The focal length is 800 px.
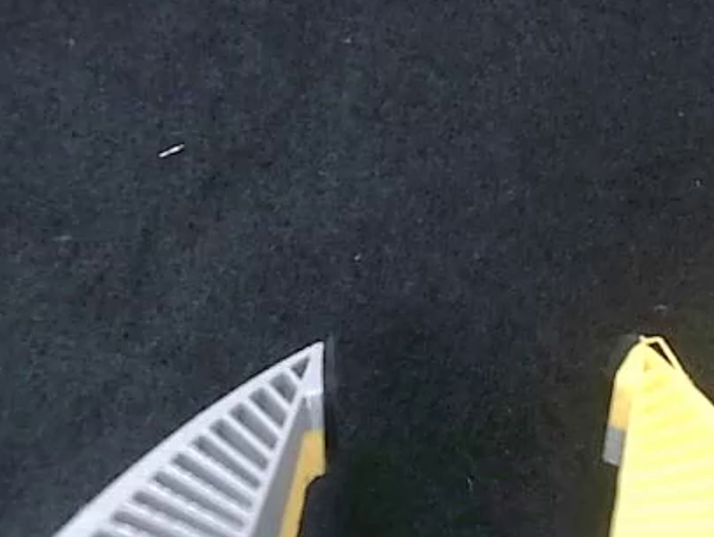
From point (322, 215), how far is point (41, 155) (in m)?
0.052

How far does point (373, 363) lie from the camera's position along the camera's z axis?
149 millimetres

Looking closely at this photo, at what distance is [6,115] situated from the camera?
0.146 m

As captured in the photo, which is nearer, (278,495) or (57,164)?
(278,495)

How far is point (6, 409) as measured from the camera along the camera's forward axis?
140 millimetres

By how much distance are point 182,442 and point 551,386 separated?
0.077 meters

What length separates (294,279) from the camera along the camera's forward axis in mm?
149

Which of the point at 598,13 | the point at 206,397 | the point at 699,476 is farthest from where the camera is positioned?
the point at 598,13

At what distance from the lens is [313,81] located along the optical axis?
15.5cm

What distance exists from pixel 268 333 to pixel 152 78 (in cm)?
5.3

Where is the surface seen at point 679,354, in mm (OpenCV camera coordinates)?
(64, 17, 158)

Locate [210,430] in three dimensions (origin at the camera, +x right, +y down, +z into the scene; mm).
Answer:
(-19, 21, 107)

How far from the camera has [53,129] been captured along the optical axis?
14.7cm

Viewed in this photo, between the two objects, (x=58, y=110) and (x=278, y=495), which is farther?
(x=58, y=110)

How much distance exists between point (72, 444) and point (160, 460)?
0.152 feet

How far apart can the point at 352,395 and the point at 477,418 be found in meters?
0.024

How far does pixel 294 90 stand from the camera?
15.4 cm

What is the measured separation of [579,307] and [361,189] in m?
0.049

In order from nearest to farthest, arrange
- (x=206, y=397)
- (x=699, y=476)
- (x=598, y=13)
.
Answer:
1. (x=699, y=476)
2. (x=206, y=397)
3. (x=598, y=13)

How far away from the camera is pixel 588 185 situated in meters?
0.160

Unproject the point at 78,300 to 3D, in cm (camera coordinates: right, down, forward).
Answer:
(-4.9, 0.6, 14.4)

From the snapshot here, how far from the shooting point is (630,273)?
0.520ft

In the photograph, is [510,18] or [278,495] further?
[510,18]
